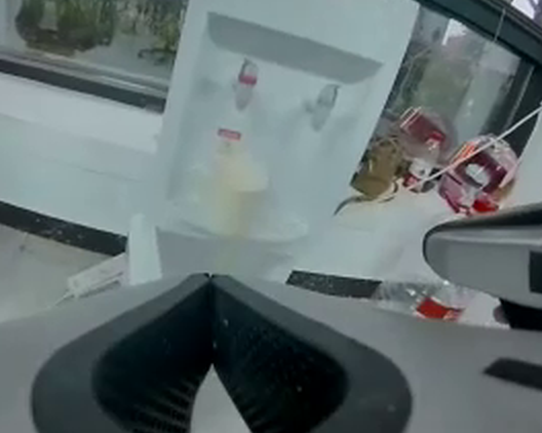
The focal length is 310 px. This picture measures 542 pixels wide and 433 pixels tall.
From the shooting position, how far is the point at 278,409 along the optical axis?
0.092 metres

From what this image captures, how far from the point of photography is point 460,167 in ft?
3.572

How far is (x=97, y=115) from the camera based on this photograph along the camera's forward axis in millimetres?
745

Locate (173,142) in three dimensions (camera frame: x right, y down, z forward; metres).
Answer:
(-0.133, -0.098, 0.401)

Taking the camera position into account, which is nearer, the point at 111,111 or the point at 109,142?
the point at 109,142

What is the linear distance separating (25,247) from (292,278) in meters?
0.816

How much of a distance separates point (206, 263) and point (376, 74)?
428 mm

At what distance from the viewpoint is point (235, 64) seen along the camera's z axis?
14.87 inches

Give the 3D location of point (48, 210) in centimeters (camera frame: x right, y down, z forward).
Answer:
(-62.2, 1.5, 75.3)

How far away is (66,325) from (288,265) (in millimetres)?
561

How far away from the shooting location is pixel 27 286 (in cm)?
68.1

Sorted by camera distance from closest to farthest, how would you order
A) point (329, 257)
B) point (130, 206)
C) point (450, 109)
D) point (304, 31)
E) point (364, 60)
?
point (304, 31)
point (364, 60)
point (130, 206)
point (329, 257)
point (450, 109)

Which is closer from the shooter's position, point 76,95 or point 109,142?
point 109,142

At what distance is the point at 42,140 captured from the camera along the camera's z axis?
2.056ft

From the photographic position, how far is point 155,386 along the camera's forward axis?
0.289ft

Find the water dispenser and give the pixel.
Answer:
(276, 93)

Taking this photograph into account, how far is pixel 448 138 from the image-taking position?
53.90 inches

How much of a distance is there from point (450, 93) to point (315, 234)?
114.0cm
